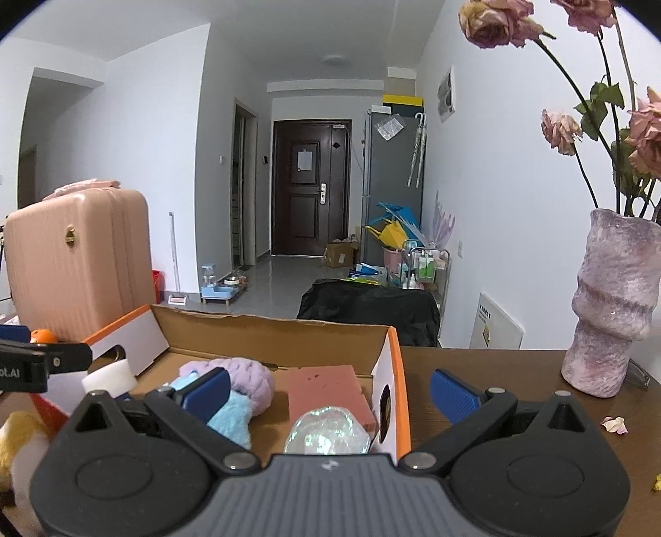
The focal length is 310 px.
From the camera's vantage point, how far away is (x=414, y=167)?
2.584m

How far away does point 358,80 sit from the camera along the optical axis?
11.631 ft

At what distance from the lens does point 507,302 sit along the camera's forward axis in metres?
1.020

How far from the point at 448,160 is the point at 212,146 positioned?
212.0cm

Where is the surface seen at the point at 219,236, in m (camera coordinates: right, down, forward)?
(-1.170, -0.651, 3.032)

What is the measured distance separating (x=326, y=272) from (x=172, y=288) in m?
1.951

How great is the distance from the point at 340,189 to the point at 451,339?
334.9 centimetres

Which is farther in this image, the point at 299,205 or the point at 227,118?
the point at 299,205

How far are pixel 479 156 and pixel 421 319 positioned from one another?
898 millimetres

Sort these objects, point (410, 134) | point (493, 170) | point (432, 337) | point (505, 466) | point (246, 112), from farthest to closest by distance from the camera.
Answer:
point (246, 112), point (410, 134), point (493, 170), point (432, 337), point (505, 466)

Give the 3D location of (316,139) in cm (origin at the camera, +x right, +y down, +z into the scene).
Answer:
(-22.7, -237.1, 416.0)

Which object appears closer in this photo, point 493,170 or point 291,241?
point 493,170

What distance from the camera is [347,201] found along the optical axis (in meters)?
4.446

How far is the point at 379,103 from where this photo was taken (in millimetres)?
3814

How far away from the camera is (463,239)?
5.107ft

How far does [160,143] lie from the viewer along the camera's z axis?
2.212 meters

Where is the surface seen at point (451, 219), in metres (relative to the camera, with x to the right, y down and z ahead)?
(0.750, -0.493, 1.782)

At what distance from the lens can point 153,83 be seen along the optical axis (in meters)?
2.009

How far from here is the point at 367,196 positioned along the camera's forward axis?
2726mm

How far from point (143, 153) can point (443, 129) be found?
2595 mm

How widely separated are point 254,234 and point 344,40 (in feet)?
8.602

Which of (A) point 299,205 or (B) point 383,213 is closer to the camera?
(B) point 383,213

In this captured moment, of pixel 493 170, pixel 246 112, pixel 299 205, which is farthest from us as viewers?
pixel 299 205
